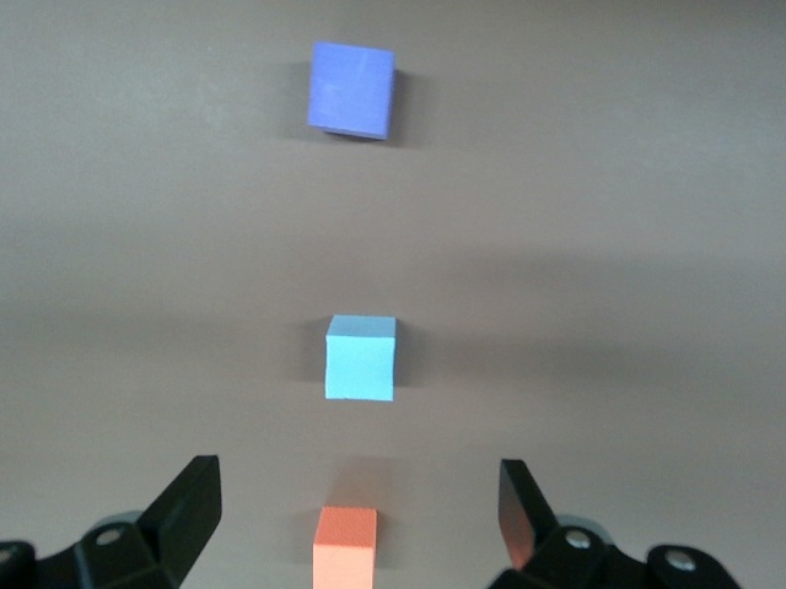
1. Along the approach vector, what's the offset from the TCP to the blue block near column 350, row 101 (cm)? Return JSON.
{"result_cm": 22.3}
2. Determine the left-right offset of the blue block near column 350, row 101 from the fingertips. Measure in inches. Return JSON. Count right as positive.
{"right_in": -0.9}
